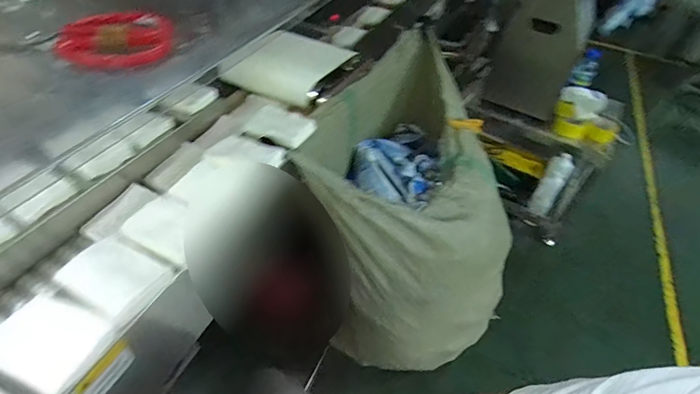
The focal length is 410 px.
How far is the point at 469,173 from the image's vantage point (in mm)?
958

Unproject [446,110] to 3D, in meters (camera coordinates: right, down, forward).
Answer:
(0.249, -0.221, 1.062)

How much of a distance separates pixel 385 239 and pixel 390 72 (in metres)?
0.52

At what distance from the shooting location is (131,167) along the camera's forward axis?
2.095ft

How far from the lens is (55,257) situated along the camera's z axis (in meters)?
0.56

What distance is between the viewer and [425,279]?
34.68 inches

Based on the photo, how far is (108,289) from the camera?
442mm

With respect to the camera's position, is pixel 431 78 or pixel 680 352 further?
pixel 680 352

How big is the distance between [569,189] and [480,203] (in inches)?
43.17

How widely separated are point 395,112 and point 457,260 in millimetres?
495

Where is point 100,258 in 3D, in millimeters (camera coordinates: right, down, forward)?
(-282, 69, 466)

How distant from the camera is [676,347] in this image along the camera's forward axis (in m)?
1.58

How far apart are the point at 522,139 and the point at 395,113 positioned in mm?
779

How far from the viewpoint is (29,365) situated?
38.9 cm

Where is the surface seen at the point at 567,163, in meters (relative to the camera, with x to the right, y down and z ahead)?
(0.938, -0.146, 1.784)

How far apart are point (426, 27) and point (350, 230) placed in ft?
2.18

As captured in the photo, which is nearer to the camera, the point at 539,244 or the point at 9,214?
the point at 9,214

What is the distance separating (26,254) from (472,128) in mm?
953

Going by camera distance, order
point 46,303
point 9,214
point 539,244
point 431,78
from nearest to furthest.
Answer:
point 46,303, point 9,214, point 431,78, point 539,244

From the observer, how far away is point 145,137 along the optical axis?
64.1 centimetres

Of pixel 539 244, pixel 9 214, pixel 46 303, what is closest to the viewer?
pixel 46 303

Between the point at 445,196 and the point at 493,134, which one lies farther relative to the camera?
the point at 493,134

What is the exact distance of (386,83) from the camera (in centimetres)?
113.0
